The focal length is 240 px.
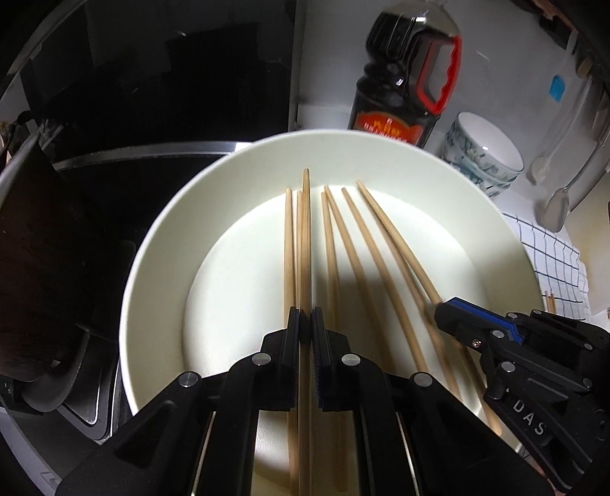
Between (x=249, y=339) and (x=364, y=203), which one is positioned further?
(x=364, y=203)

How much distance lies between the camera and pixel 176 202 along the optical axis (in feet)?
0.411

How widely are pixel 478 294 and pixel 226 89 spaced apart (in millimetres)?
339

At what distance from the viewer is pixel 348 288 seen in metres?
0.169

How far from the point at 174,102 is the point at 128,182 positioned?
124 millimetres

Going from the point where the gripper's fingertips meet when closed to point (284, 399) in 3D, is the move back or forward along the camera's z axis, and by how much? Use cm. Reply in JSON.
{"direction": "back", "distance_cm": 6.2}

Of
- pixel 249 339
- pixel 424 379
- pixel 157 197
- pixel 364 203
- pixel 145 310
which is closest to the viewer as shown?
pixel 424 379

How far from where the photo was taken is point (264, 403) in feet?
0.220

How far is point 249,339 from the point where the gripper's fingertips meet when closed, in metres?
0.045

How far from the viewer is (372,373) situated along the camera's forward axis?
0.237 feet

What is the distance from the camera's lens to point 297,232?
0.600 ft

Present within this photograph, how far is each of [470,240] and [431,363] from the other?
0.413ft

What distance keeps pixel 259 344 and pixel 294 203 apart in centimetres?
11.9

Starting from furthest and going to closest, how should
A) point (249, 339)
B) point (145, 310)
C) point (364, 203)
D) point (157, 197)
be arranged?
point (157, 197), point (364, 203), point (249, 339), point (145, 310)

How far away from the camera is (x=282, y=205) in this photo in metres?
0.200

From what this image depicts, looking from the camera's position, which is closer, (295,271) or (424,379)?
(424,379)

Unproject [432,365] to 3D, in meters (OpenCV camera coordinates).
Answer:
(0.094, 0.082, 0.142)

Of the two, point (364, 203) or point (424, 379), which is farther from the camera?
point (364, 203)

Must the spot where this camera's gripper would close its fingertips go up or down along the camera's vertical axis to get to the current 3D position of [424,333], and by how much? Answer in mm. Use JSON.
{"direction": "down", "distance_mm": 24}

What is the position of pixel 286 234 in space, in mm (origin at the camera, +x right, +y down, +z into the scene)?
(-15, -16, 184)

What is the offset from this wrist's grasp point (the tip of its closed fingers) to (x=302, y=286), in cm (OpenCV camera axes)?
(-0.2, -1.3, 2.9)

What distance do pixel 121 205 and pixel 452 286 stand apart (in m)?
0.376

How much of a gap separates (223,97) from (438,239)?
279 millimetres

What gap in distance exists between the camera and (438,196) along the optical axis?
0.194 m

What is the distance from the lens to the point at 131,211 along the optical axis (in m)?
0.218

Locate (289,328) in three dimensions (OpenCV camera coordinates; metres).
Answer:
(-0.007, 0.033, 0.102)

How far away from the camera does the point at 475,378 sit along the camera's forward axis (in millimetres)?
131
